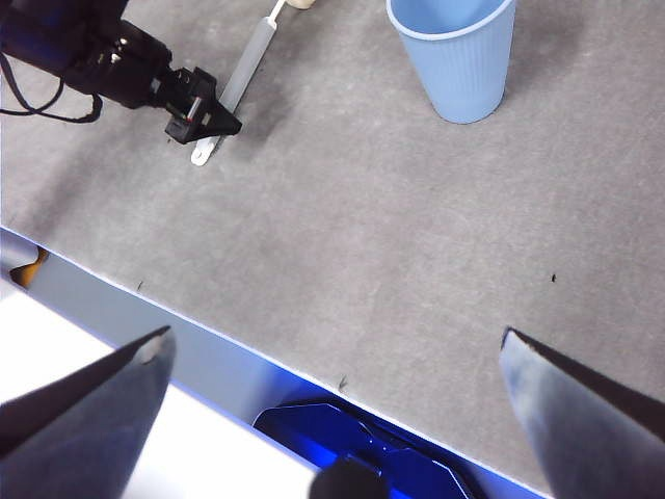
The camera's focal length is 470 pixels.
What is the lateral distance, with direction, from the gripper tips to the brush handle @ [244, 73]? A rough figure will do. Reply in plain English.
9 cm to the left to line up with the brush handle @ [244, 73].

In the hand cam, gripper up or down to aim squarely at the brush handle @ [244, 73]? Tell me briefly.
Looks like up.

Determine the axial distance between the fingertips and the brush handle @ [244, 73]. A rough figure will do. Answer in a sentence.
That'd be 38 cm.

